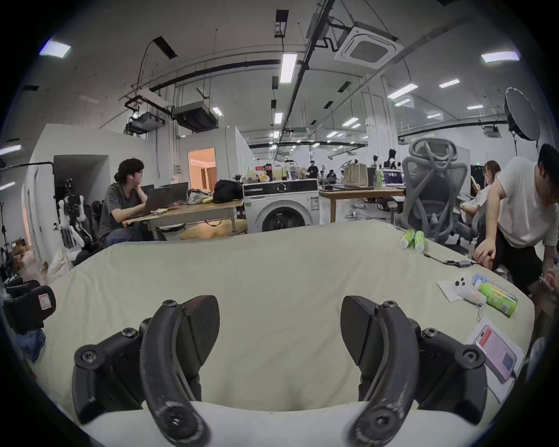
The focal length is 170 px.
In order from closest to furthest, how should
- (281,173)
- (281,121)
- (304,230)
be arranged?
1. (304,230)
2. (281,173)
3. (281,121)

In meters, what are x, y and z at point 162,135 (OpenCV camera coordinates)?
(-4.189, -3.148, 4.394)

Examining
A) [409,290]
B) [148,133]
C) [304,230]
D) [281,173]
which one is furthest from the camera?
[148,133]

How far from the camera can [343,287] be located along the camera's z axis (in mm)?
394

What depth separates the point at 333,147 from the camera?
7.332m

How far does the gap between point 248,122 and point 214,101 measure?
6.309ft

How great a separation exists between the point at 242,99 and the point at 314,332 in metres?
8.393

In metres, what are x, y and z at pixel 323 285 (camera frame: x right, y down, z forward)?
(0.118, 0.167, 0.416)

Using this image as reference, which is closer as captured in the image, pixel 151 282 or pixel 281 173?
pixel 151 282

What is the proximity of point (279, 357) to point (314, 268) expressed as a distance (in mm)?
316

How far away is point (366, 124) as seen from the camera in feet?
17.421

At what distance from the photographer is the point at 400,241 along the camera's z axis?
1.868ft

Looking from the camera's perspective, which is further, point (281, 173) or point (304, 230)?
point (281, 173)

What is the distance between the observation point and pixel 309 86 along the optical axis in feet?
17.965

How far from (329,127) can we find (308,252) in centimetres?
869.7

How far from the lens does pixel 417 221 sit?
86.3cm

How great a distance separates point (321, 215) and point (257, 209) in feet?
1.854

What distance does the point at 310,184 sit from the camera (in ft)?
4.085

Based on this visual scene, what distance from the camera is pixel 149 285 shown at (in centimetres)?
42.7

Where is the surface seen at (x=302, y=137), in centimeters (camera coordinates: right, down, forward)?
(119.2, -439.5, 765.2)

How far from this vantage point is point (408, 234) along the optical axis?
1.953 ft

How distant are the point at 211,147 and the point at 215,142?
256 millimetres
